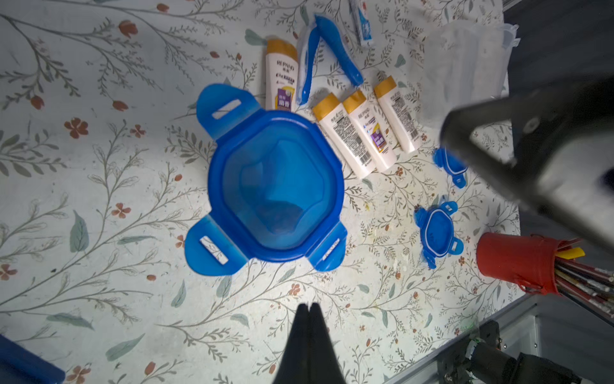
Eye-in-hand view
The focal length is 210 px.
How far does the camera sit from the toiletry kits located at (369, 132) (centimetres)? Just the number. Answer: 31.2
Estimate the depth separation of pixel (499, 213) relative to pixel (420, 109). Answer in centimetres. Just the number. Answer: 10.6
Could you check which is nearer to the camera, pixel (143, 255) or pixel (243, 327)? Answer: pixel (143, 255)
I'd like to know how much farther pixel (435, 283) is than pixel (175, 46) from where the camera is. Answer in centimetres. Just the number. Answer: 16.9
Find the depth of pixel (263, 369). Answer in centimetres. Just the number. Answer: 26.3
